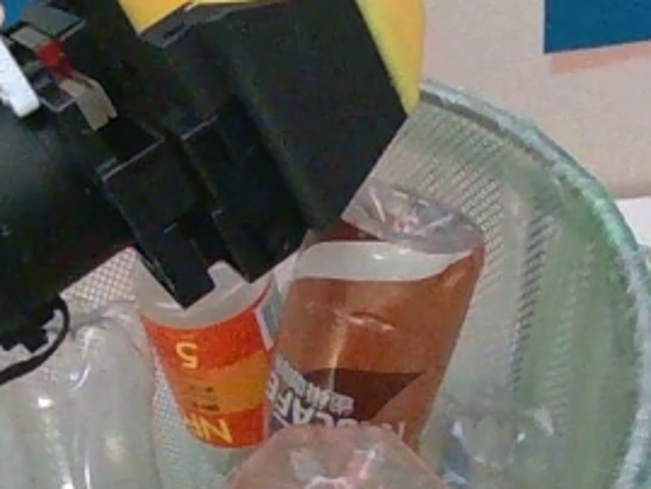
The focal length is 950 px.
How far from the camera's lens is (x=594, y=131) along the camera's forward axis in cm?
65.7

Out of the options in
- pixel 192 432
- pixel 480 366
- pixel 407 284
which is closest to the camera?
pixel 407 284

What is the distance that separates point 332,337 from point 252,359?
0.093 metres

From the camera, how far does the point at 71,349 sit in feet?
1.184

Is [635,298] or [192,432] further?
[192,432]

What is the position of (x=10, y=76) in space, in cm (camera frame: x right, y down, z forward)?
(-7.4, -4.0, 21.9)

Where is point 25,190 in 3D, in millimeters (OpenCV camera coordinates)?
(-72, -13, 222)

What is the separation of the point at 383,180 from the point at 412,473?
0.156 meters

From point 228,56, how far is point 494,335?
20.1cm

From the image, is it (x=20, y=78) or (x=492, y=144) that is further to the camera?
(x=492, y=144)

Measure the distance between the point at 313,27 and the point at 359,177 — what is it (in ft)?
0.125

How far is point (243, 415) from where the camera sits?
1.323 ft

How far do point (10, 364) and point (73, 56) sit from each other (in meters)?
0.110

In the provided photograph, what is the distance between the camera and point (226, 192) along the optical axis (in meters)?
0.221

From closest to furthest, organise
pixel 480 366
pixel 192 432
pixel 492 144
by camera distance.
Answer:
pixel 492 144 → pixel 480 366 → pixel 192 432

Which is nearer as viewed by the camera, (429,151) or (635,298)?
(635,298)

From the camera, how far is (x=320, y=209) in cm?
22.6

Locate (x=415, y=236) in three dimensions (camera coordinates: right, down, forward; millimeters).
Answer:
(27, -3, 298)

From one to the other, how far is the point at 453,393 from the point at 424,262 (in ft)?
0.293

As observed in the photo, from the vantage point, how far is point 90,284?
391 millimetres

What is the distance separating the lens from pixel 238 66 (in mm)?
206

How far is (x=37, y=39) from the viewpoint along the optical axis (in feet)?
0.805

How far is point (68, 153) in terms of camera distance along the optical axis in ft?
0.733
